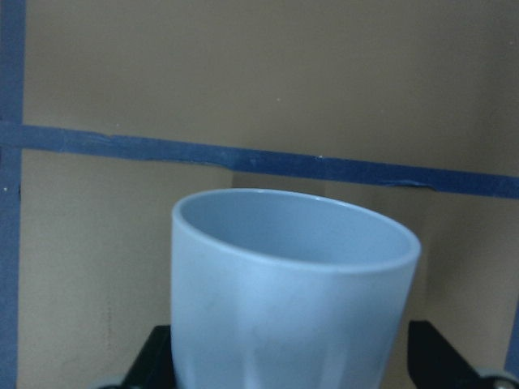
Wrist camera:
In the wrist view, the vertical jog that puts the tool tip in line with the pale blue-white cup at (290,283) is 41 millimeters up.
